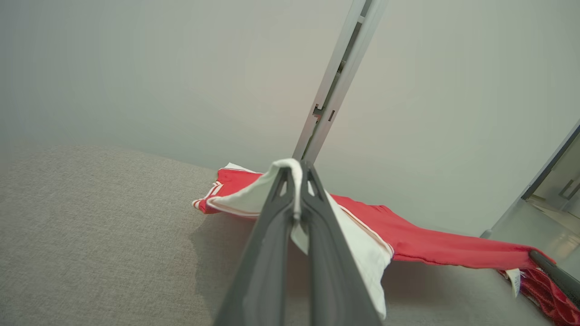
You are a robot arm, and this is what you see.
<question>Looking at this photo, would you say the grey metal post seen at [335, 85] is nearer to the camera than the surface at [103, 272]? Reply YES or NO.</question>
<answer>NO.</answer>
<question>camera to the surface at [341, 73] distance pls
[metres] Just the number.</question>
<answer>0.615</answer>
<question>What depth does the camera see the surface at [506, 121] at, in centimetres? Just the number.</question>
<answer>75.5</answer>
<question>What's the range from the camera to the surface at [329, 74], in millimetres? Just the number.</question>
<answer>609</answer>
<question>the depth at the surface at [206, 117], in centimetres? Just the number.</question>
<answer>61.2</answer>
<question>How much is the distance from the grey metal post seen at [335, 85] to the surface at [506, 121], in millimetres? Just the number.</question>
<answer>657</answer>
